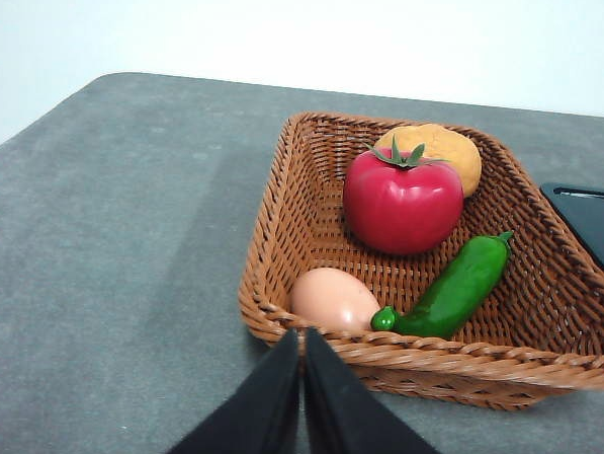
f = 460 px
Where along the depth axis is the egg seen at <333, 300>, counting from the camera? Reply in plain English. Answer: Roughly 240 mm.
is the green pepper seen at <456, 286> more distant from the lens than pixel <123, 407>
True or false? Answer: True.
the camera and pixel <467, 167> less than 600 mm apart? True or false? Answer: True.
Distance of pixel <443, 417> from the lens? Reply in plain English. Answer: Close to 242 mm.
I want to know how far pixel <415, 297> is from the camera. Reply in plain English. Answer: About 310 mm from the camera.
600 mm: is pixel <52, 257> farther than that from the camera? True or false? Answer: False.
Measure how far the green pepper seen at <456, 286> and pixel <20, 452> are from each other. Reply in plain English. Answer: Straight line: 238 mm.
